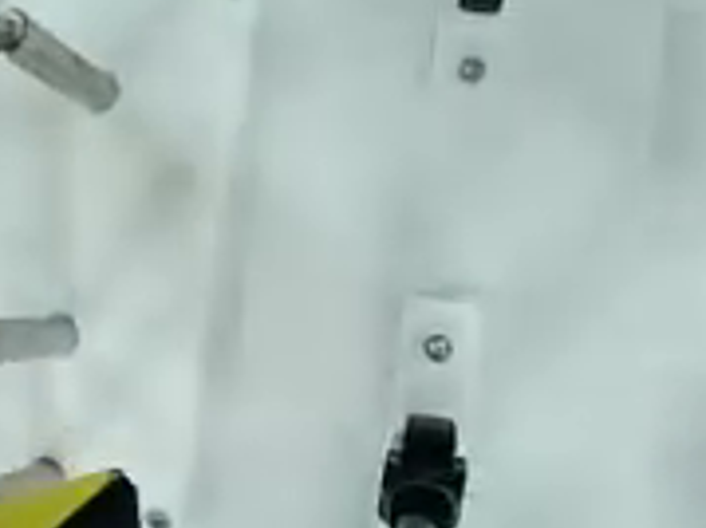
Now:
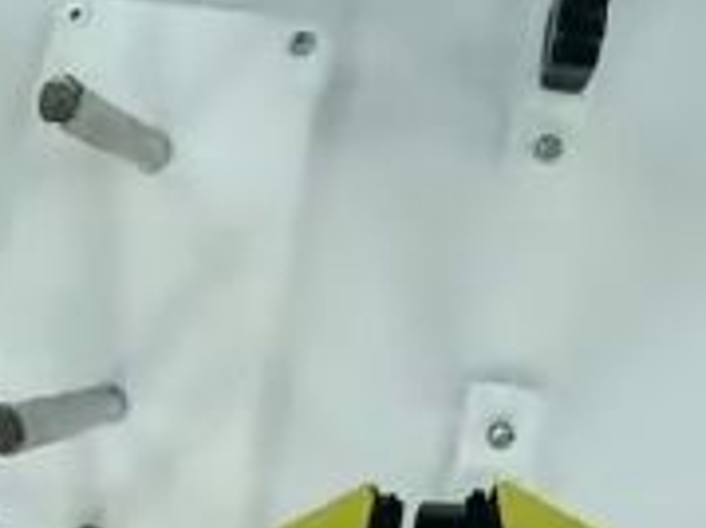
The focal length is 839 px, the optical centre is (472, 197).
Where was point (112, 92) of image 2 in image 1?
[60, 32]
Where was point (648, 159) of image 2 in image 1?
[572, 78]
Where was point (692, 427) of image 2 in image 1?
[627, 336]
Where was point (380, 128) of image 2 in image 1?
[314, 59]
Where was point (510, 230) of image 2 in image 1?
[440, 150]
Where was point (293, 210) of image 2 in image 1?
[233, 139]
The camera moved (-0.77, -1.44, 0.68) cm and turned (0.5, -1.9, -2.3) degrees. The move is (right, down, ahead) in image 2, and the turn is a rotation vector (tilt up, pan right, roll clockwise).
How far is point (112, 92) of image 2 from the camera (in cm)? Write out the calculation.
Same point in image 1: (60, 32)
Lens distortion: too large to triangulate
Depth by eye ≈ 15.7 cm
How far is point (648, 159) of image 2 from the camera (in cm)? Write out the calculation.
Same point in image 1: (572, 78)
Lens distortion: small
With the camera's turn undone = (572, 78) rotated by (-0.5, 1.9, 2.3) degrees = (605, 90)
Parallax in y = 90 − 159 = -69 px
Pixels from centre = 90 − 197 = -107 px
Depth = (focal length × move down − pixels from centre × move ahead) / parallax = (839 × (-1.44) − (-107) × 0.68) / (-69) = (-1208.16 − (-72.76)) / (-69) = -1135.4 / (-69) = 16.5 cm
